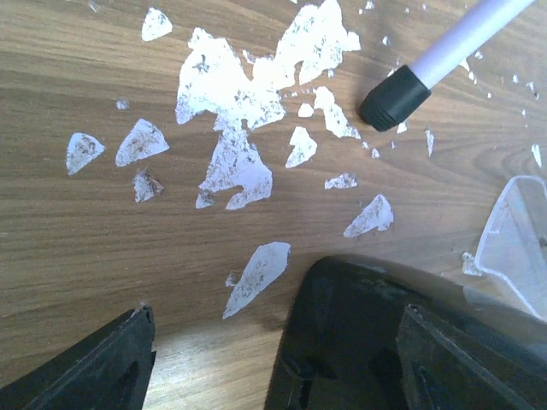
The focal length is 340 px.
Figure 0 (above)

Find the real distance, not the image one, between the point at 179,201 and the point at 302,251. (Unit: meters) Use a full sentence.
The distance separating the point at 179,201 and the point at 302,251 is roughly 0.056 m.
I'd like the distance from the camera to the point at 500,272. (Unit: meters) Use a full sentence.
In camera coordinates, the point at 500,272 has a depth of 0.231 m.
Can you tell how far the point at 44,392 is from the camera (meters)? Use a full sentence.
In this image, the depth of the point at 44,392 is roughly 0.055 m.
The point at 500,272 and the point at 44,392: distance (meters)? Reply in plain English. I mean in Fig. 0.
Straight-line distance, the point at 500,272 to the point at 44,392: 0.264 m.
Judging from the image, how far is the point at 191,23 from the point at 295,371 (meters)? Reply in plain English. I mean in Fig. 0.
Straight-line distance, the point at 191,23 to the point at 295,371: 0.129 m.
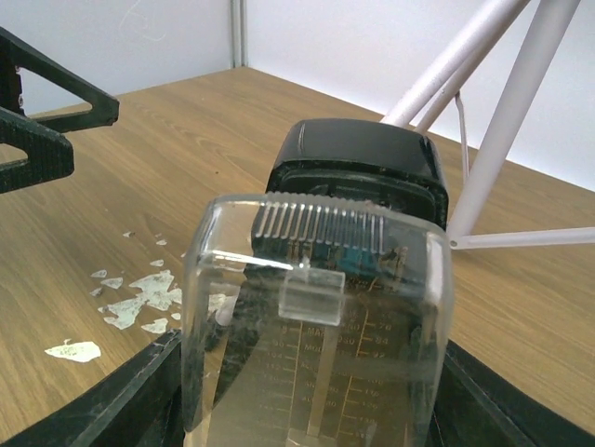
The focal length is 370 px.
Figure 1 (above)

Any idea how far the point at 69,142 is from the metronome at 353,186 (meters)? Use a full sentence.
The 3D distance between the point at 69,142 and the metronome at 353,186 comes to 0.129 m.
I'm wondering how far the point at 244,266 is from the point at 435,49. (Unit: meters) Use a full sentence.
The real-world distance between the point at 435,49 and the point at 244,266 is approximately 0.595 m.
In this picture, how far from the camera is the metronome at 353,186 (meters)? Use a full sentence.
The z-distance from the camera to the metronome at 353,186 is 0.078 m.
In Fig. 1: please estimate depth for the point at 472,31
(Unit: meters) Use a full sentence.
In camera coordinates, the point at 472,31 has a depth of 0.186 m.
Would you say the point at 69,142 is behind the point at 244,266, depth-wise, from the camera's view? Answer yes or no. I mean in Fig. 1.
yes
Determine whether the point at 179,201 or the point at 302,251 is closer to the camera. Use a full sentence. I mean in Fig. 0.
From the camera's viewpoint, the closer of the point at 179,201 and the point at 302,251 is the point at 179,201.
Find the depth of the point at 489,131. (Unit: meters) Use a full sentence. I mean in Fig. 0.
Relative to the camera, the point at 489,131 sits at a depth of 0.217 m.
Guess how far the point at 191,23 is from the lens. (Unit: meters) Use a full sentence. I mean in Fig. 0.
The range from the camera to the point at 191,23 is 0.113 m.
